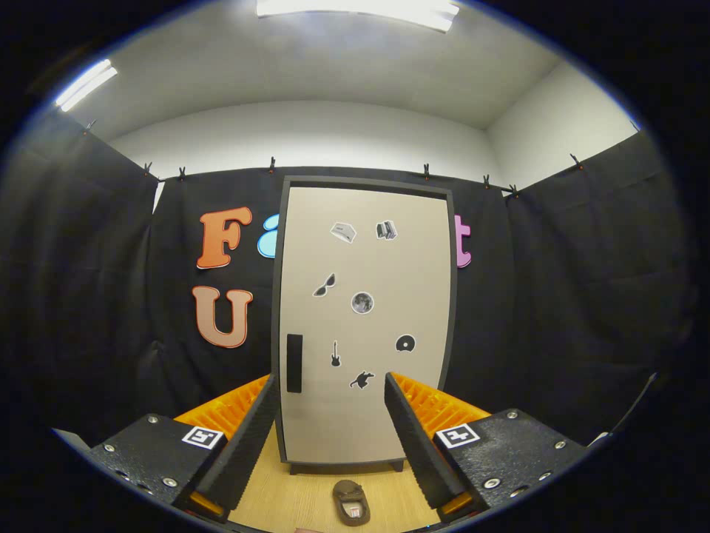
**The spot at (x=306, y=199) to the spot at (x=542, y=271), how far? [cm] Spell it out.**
One hundred seventeen centimetres

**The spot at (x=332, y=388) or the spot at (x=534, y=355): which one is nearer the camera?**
The spot at (x=332, y=388)

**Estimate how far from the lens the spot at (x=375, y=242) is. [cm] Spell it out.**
Forty-seven centimetres

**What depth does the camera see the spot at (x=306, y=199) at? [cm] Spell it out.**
Forty-seven centimetres

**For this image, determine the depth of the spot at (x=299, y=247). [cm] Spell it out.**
Forty-five centimetres

